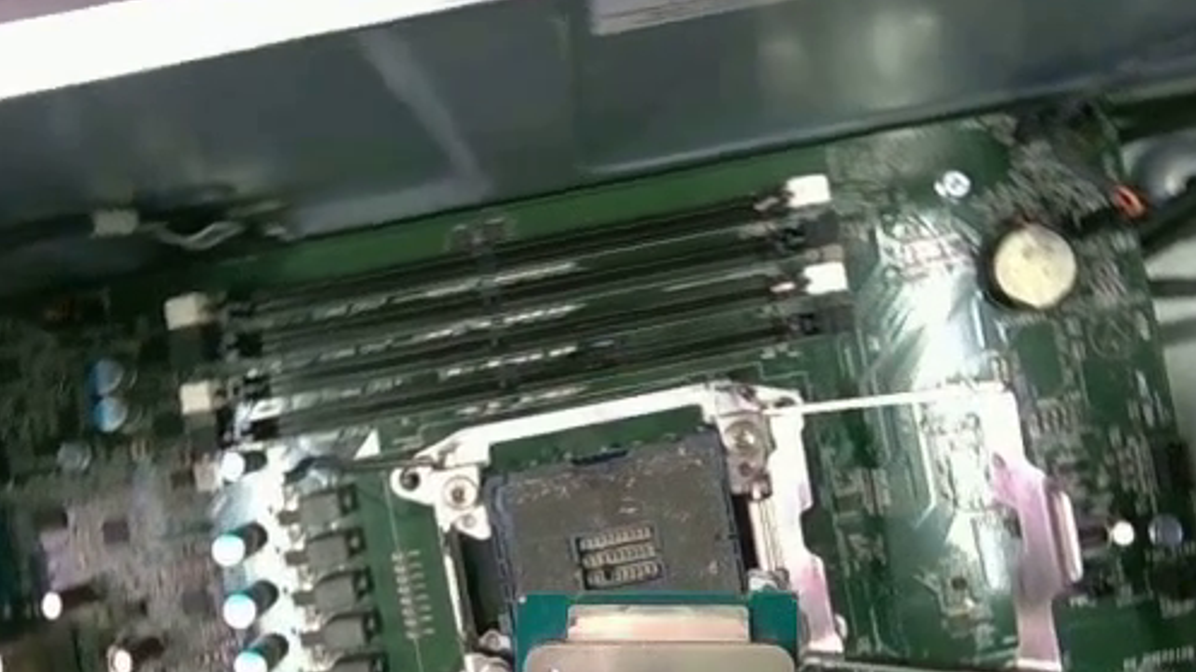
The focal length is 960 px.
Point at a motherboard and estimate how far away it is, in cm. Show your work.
Pixel: (263, 487)
Endpoints: (0, 658), (1187, 464)
Span in the image = sqrt((1187 - 0)**2 + (658 - 464)**2) = 1203 px
Actual span ~ 28.2 cm
Distance = focal length * actual span / span in the image = 960 * 28.2 / 1203 = 22.5 cm
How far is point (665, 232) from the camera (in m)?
0.23
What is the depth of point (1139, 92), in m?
0.25
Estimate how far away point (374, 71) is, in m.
0.13
